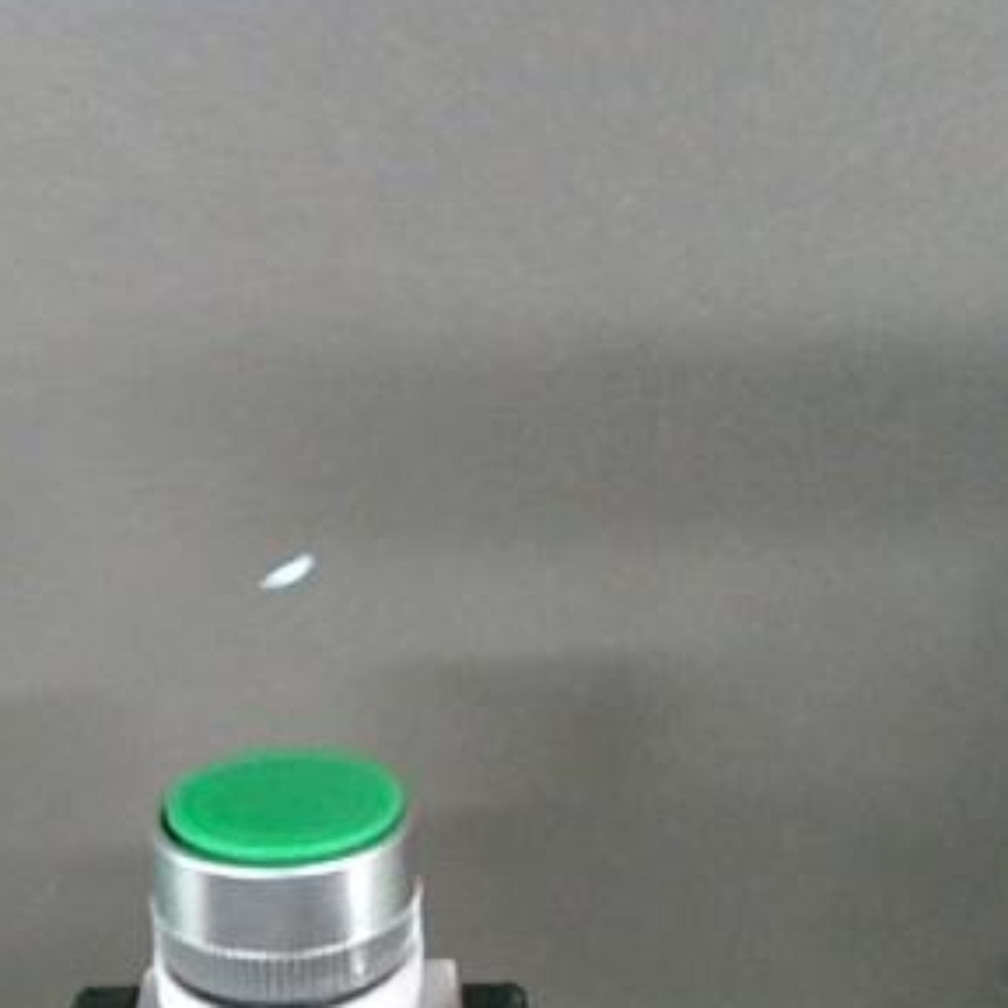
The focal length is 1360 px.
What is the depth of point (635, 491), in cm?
21.1
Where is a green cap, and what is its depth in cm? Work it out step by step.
Pixel: (257, 806)
Opposite edges: (166, 808), (404, 808)
Apparent size = 404 - 166 = 238 px
Real size: about 2.4 cm
Distance = focal length * real size / apparent size = 1360 * 2.4 / 238 = 13.7 cm
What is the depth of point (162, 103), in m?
0.19
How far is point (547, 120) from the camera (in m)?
0.19
